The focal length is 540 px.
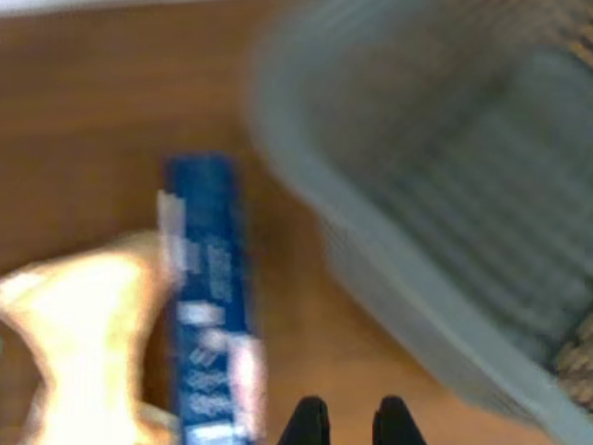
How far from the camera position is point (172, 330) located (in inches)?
16.31

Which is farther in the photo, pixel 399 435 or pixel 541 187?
pixel 541 187

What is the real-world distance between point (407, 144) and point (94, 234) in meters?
0.300

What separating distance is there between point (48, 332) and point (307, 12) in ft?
1.097

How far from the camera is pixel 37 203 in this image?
0.523 metres

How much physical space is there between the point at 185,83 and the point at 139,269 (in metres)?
0.207

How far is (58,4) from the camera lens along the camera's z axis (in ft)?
1.978

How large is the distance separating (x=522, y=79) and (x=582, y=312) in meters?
0.252

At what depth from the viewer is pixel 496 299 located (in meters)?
0.463

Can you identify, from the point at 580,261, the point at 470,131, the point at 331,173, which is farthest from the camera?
the point at 470,131

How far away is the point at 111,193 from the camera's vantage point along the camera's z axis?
526mm

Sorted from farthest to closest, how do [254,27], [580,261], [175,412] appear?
[254,27] → [580,261] → [175,412]

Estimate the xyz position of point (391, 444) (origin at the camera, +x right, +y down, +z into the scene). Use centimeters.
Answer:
(1.3, 3.1, 7.2)

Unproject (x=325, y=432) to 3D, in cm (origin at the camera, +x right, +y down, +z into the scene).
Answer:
(0.5, 3.5, 8.8)

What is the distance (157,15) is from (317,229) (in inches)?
11.56

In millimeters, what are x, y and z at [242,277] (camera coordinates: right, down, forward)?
(-41, 44, 435)

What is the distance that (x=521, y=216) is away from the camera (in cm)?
49.2

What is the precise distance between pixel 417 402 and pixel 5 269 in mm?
376

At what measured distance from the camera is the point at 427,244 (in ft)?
1.581

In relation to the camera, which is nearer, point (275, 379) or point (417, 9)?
point (417, 9)

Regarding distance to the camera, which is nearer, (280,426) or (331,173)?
(331,173)

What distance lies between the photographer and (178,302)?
418mm

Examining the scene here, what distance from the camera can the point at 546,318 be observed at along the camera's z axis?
0.454m
